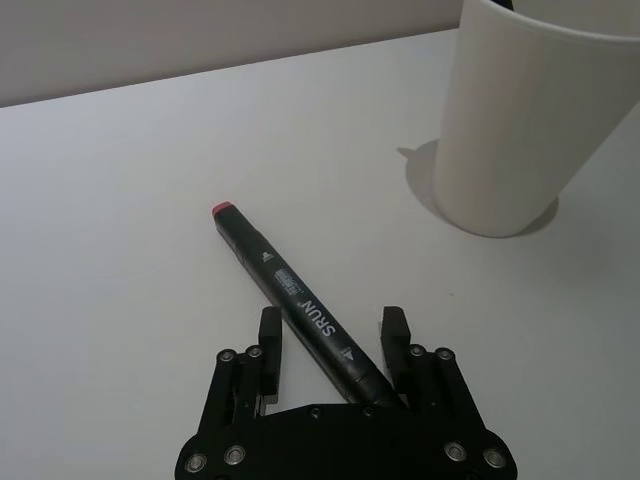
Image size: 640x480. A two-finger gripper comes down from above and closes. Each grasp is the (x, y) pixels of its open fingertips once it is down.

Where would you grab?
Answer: [[244, 317], [316, 275]]

